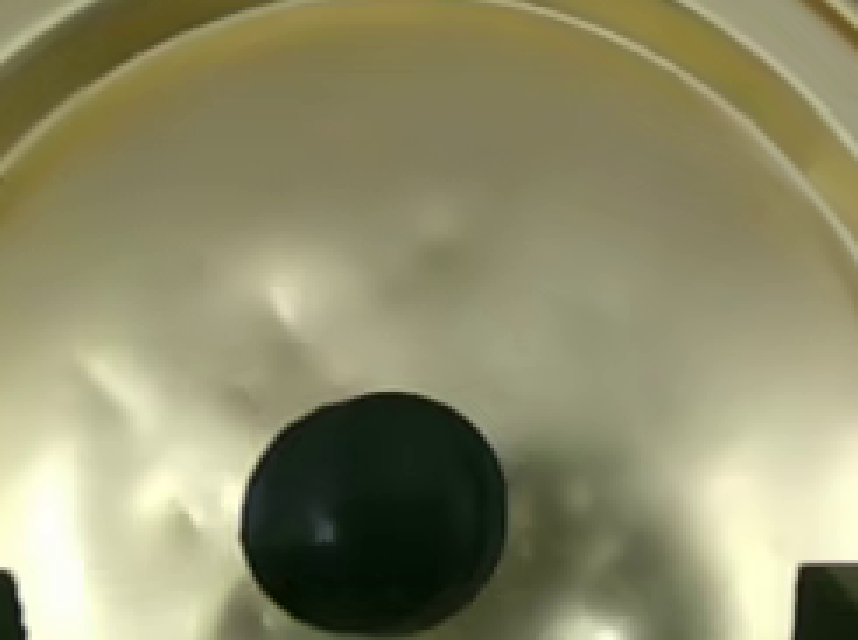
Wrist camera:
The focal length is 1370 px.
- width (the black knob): 3.0 cm
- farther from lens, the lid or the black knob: the lid
